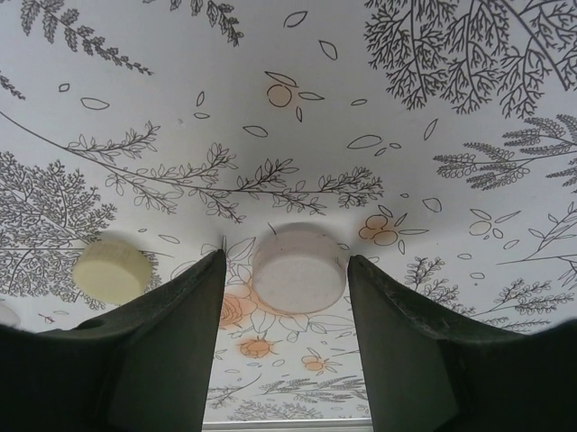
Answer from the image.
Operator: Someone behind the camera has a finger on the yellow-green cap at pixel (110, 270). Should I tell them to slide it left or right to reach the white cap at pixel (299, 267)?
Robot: right
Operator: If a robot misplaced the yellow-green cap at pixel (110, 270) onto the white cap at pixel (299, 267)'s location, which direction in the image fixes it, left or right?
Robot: left
